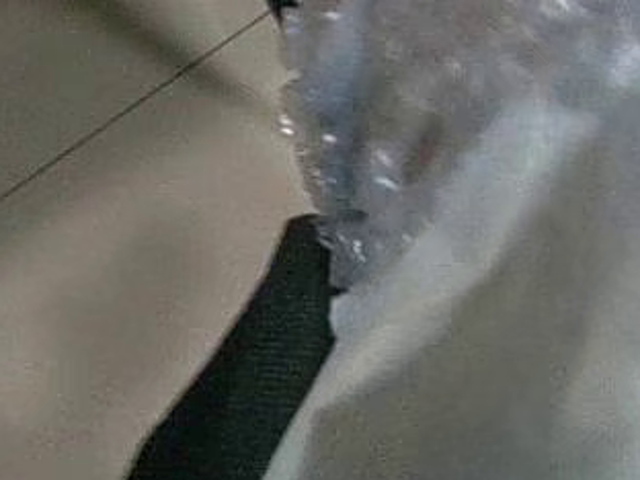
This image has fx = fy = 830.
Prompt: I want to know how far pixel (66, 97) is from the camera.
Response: About 92.2cm

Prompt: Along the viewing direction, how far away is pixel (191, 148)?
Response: About 85.2cm

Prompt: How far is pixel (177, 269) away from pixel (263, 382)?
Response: About 75.1cm

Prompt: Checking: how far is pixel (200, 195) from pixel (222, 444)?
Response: About 77.5cm

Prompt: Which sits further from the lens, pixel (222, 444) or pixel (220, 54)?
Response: Pixel (220, 54)

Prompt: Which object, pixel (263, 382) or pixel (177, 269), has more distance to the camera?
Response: Pixel (177, 269)

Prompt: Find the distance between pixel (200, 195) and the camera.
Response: About 82.9cm

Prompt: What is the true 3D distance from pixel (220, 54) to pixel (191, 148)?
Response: About 11.2cm

